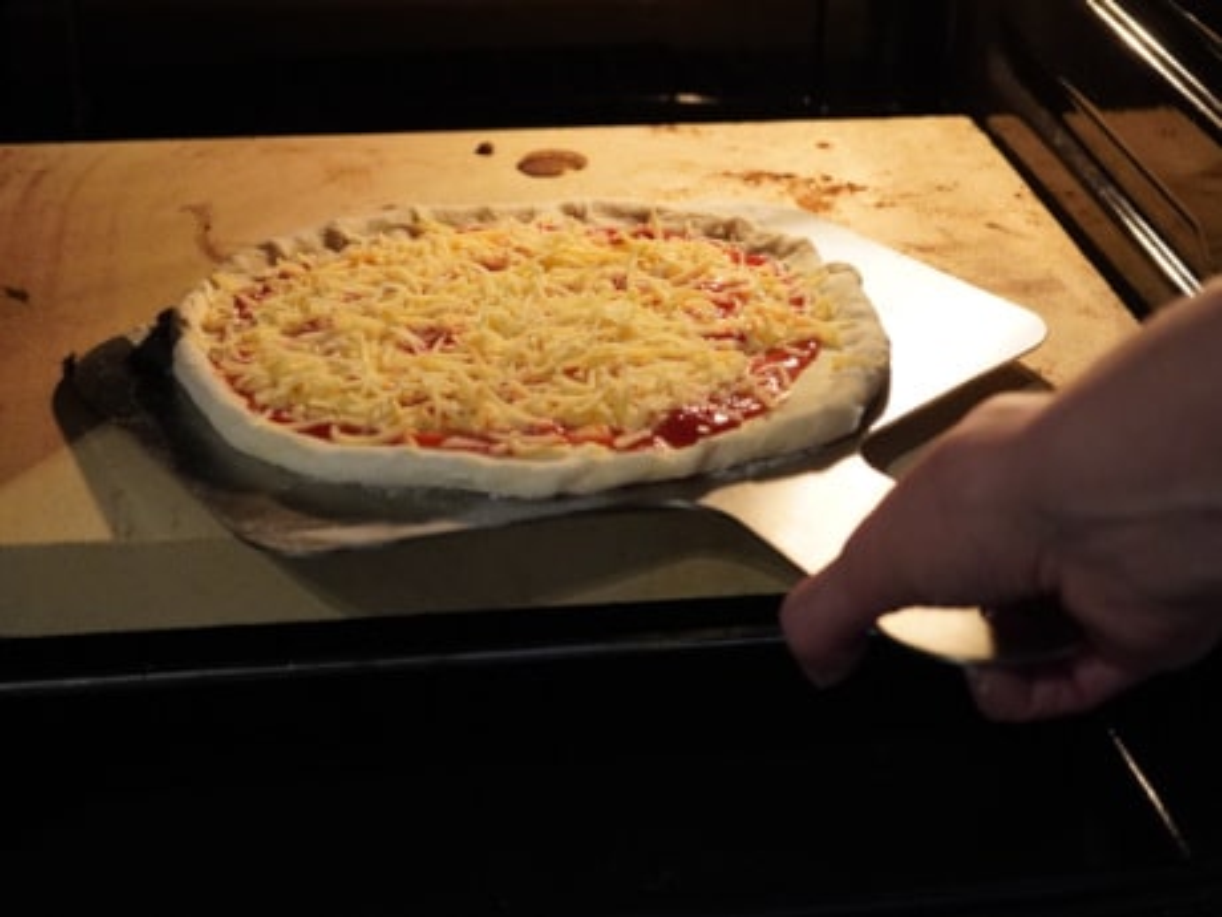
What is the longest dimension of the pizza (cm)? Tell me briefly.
Judging from the image, the pizza is about 27.8 cm long.
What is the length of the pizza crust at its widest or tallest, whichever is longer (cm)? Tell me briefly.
Physically, the pizza crust is about 25.8 cm in length.
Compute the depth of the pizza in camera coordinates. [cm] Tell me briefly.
The depth of the pizza is 104.9 cm.
